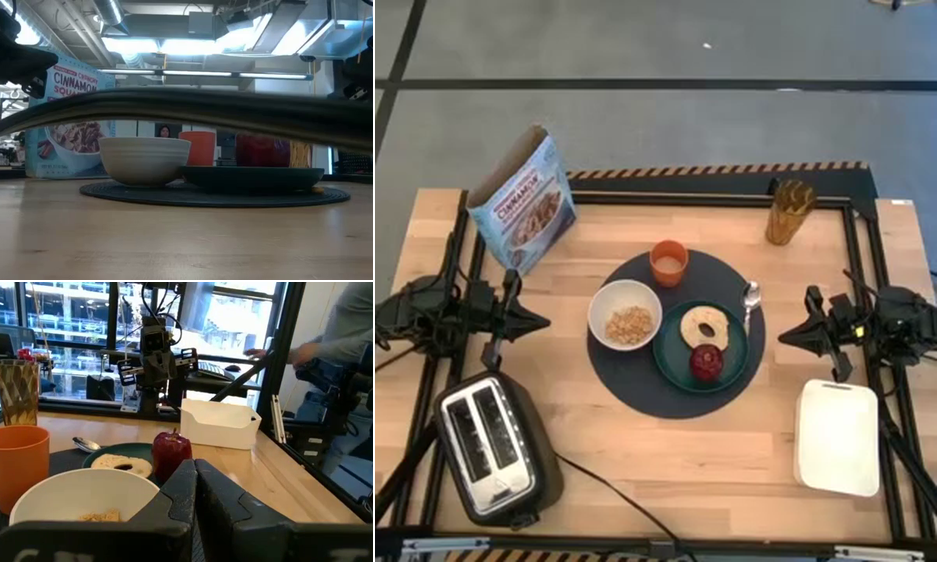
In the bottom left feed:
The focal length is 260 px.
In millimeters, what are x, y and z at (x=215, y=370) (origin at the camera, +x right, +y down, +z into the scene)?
(145, -260, 1316)

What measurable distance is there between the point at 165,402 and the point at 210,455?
29.7 cm

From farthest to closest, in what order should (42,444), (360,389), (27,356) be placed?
(27,356) → (360,389) → (42,444)

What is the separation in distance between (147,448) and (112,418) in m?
0.271

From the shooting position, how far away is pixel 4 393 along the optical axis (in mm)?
502

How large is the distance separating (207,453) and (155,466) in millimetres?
195

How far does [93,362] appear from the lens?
3.415 meters

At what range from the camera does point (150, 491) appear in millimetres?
303

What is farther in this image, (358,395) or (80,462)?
(358,395)

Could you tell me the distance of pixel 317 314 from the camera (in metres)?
3.135

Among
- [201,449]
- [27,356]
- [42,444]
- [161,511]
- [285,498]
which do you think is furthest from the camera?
[27,356]

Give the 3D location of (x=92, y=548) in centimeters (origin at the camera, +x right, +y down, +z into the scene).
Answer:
(-1.3, 1.8, 3.5)

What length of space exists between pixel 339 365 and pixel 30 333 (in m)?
2.528

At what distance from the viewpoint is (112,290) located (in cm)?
117.9

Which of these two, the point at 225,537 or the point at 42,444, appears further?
the point at 42,444

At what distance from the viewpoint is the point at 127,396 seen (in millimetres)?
844

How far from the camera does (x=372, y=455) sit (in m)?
2.933

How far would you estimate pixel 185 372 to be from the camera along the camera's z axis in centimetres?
60.5

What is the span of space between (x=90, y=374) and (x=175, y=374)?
3196 mm

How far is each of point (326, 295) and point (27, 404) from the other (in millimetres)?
3524

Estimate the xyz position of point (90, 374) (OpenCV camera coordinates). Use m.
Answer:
(-1.323, -0.652, 3.438)

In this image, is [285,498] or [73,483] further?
[285,498]

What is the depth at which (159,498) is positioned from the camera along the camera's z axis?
0.069 m
